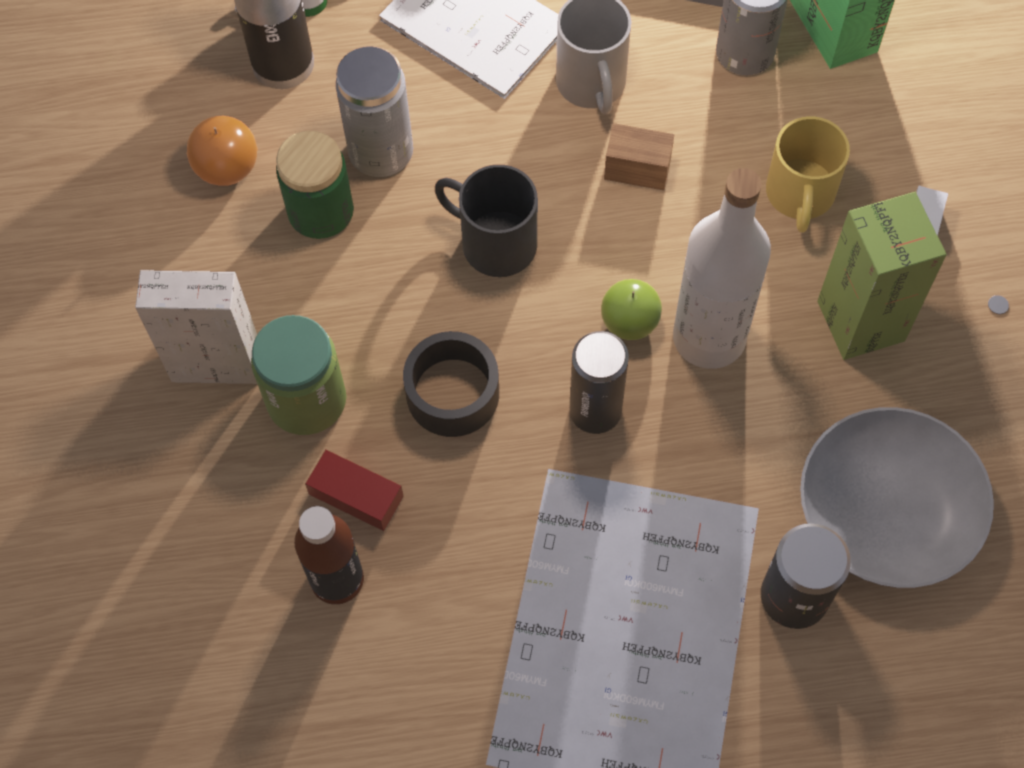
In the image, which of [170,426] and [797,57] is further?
[797,57]

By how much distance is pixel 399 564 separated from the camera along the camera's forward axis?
62.50 inches

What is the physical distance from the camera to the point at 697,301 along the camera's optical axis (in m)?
1.552

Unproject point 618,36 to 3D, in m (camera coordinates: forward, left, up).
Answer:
(1.778, -0.116, 0.377)

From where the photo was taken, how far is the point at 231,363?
1622 millimetres

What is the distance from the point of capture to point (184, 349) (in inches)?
62.80

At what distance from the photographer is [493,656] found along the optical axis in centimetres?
154.9

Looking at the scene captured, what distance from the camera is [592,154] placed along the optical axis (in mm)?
1773

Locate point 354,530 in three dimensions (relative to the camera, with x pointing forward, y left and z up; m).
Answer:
(1.602, 0.154, -0.143)

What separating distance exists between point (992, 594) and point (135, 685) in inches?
32.23

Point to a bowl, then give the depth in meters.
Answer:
(899, 495), 1.606 meters

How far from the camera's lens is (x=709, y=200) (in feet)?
5.735

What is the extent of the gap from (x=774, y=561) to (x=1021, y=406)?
353 mm

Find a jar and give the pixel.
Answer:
(314,184)

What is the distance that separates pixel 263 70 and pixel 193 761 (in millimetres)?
742

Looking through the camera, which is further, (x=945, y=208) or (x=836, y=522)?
(x=945, y=208)

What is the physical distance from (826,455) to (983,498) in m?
0.153

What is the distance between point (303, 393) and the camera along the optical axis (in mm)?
1551
